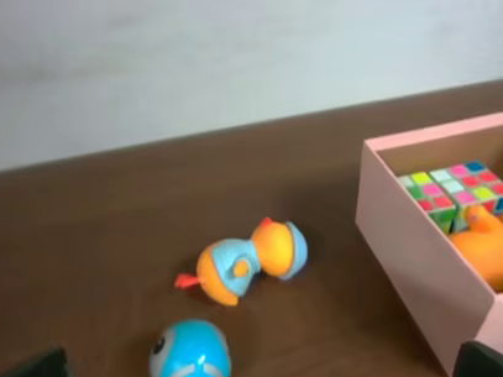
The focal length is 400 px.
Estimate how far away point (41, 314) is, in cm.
37.9
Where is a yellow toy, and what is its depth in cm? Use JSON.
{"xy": [234, 258], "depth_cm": 34.3}
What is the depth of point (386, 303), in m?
0.357
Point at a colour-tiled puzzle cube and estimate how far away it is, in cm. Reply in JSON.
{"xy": [465, 183], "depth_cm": 37.7}
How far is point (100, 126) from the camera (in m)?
0.568
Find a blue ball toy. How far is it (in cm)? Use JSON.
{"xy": [189, 354], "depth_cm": 27.3}
